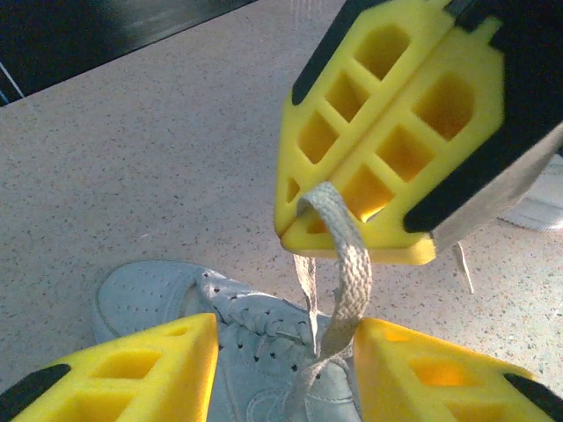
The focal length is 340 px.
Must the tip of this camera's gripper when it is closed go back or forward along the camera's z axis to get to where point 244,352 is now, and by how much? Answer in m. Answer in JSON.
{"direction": "forward", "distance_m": 0.100}

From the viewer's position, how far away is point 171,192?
0.351 meters

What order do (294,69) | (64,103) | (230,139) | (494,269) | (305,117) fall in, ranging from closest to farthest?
(305,117), (494,269), (230,139), (64,103), (294,69)

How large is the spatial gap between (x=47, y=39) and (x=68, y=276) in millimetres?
316

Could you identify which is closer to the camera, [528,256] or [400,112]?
[400,112]

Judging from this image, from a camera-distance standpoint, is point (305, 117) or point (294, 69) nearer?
point (305, 117)

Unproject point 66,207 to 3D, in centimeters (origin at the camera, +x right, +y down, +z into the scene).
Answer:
(-21.3, -0.3, 33.7)

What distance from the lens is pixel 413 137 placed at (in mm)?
68

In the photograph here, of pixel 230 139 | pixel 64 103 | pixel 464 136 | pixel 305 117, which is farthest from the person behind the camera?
pixel 64 103

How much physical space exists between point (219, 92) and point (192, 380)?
16.85 inches

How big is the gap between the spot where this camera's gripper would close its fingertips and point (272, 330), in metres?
0.093

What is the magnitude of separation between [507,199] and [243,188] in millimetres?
297

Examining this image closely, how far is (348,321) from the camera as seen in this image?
0.082m

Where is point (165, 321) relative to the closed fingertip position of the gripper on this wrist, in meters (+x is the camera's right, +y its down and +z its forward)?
(-0.073, 0.035, 0.120)

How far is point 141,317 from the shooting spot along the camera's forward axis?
22.0 centimetres

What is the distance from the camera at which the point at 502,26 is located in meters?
0.058

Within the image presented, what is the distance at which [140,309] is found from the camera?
0.222 metres

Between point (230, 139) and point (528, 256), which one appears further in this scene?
point (230, 139)

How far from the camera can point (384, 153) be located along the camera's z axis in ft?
0.243

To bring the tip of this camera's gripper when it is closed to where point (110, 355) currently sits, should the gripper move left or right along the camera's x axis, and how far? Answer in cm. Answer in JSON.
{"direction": "left", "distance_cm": 3.6}

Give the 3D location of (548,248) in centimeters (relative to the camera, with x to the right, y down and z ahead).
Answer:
(25.6, 3.6, 32.4)

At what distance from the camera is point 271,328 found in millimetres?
182

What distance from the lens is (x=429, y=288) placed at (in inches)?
11.71

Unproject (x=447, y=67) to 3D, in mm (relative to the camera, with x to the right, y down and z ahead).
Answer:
(31, -27, 64)

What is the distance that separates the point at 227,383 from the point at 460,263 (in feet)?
0.762

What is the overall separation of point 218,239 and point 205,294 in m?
0.114

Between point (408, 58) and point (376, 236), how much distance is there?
0.036m
